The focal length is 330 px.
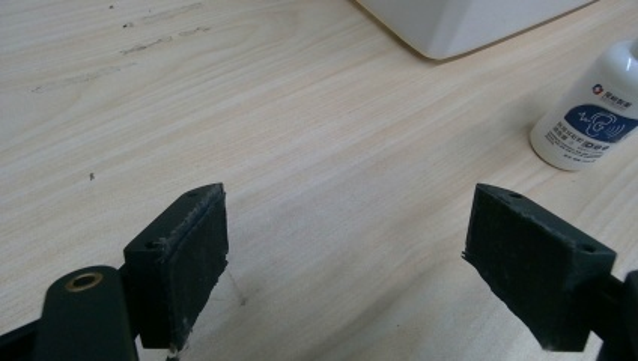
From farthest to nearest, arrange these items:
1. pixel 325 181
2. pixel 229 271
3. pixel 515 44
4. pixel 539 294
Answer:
pixel 515 44 > pixel 325 181 > pixel 229 271 > pixel 539 294

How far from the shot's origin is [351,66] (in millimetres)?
189

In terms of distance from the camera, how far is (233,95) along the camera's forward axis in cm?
17.0

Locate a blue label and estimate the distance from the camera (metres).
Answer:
(587,125), 0.137 metres

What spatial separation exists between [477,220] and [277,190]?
8.1cm

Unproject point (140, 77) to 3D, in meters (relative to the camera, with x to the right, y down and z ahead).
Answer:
(-0.094, -0.055, 0.172)

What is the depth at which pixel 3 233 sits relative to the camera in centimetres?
12.2

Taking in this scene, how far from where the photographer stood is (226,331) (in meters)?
0.111

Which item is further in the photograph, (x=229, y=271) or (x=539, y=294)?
(x=229, y=271)

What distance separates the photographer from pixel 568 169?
156 millimetres

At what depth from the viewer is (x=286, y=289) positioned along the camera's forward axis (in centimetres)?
12.0

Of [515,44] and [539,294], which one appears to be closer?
[539,294]

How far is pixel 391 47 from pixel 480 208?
144mm

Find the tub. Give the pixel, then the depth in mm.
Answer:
(467, 26), 175 mm

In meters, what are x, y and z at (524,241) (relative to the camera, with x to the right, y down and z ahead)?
(0.048, 0.014, 0.075)

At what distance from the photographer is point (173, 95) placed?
167 mm

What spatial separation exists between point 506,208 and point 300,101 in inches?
4.62

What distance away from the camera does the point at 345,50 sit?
0.197 m

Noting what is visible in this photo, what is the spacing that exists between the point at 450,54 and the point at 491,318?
5.62 inches
